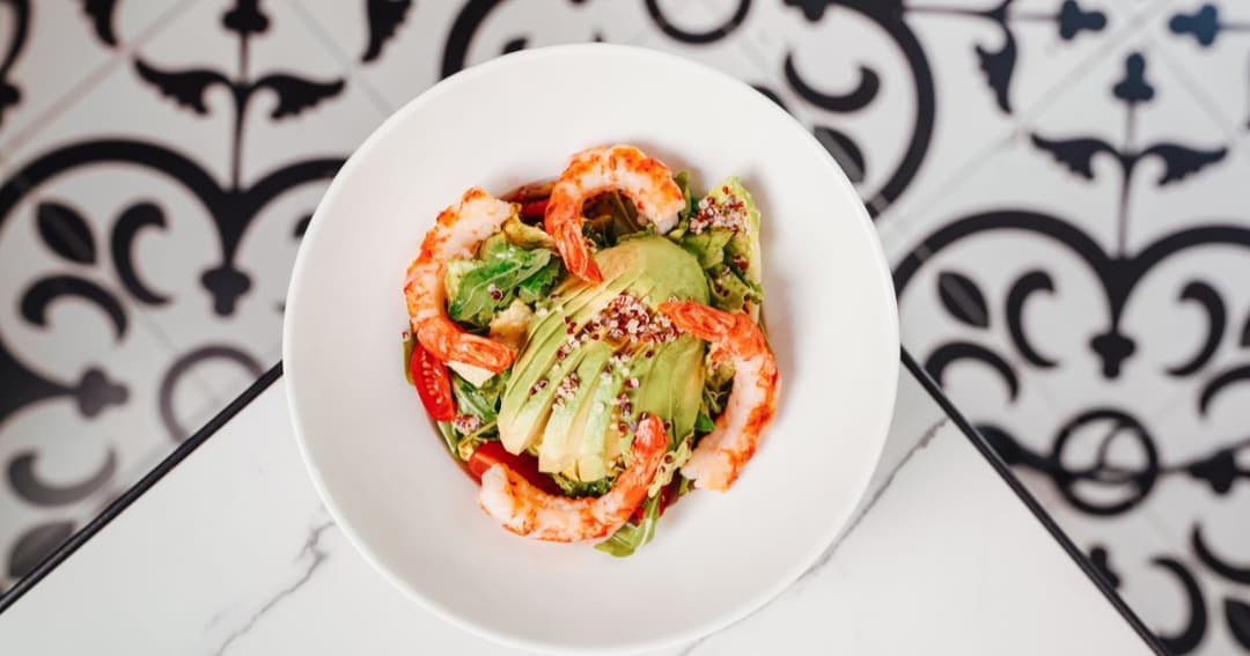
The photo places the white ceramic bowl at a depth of 702 mm.
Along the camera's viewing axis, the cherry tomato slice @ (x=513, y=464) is 714 mm out.
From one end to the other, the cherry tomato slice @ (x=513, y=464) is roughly 42 mm.
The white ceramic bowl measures 270 mm across.
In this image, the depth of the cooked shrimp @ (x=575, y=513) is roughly 684 mm.
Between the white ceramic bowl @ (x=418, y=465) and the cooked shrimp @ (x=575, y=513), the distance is 76 mm.
